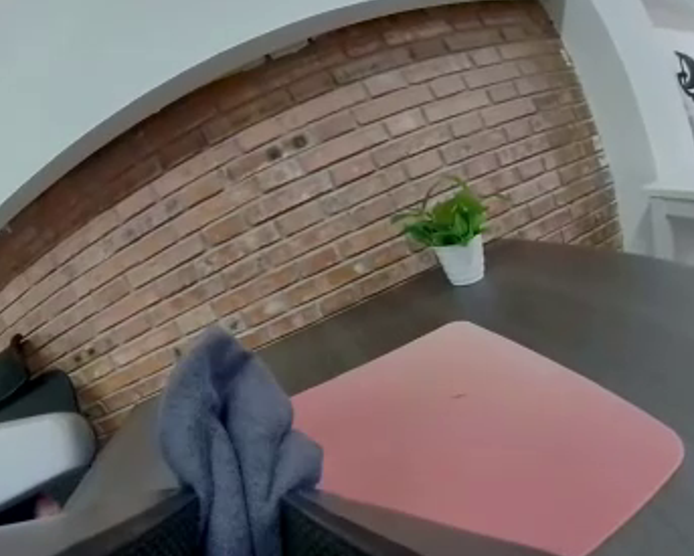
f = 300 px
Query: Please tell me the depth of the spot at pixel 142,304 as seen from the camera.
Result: ~694 millimeters
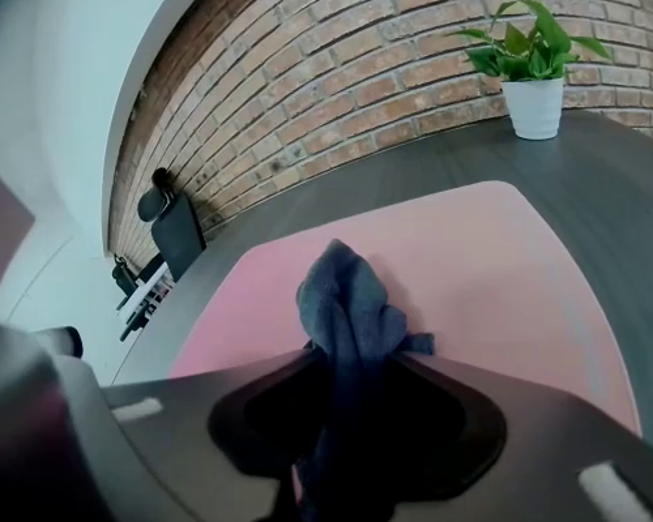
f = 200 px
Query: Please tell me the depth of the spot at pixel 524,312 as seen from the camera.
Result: ~81 millimeters
